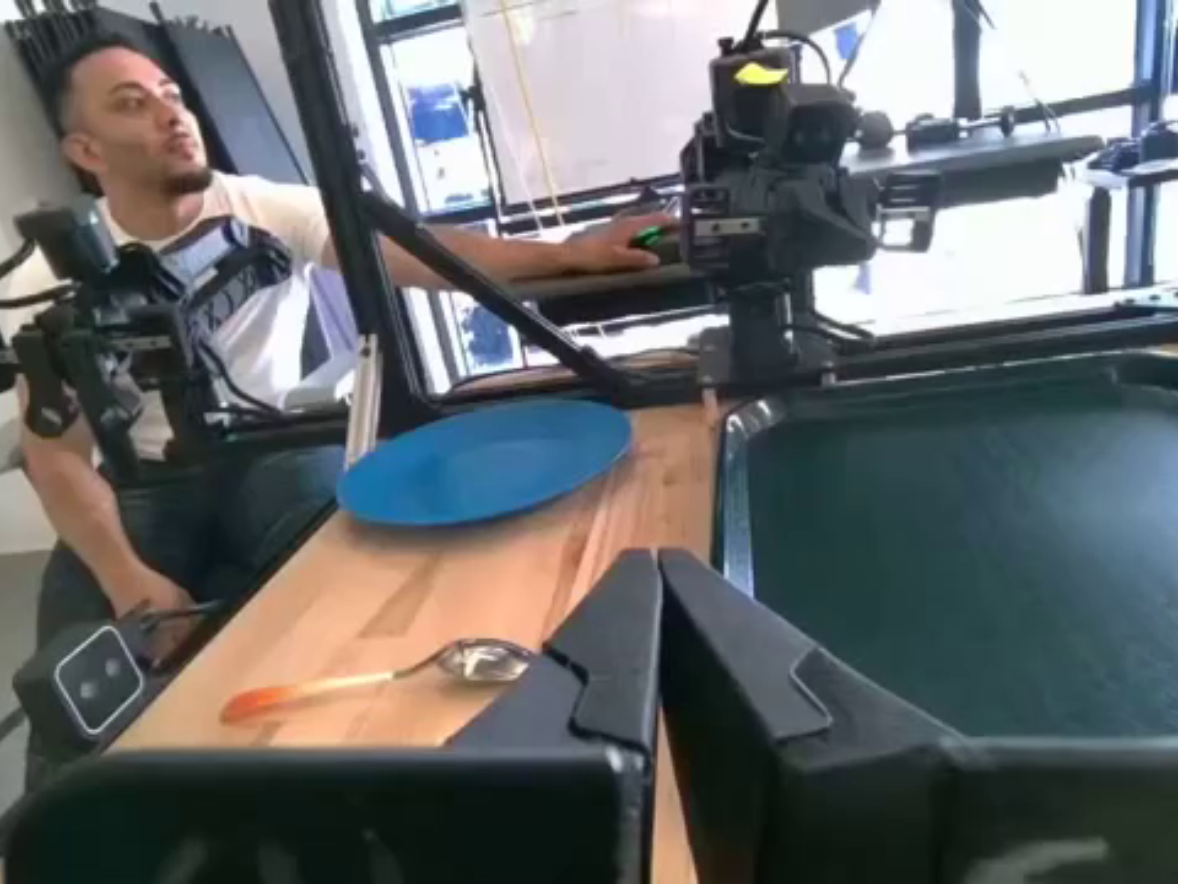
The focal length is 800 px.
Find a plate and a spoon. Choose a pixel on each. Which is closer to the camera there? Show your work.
Plate: at (499, 457), depth ~ 69.5 cm
Spoon: at (482, 661), depth ~ 41.2 cm
Depths: 41.2 < 69.5
Closer to the camera: spoon
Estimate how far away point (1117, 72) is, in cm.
329.5
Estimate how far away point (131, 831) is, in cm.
3.5
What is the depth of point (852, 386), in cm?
65.4
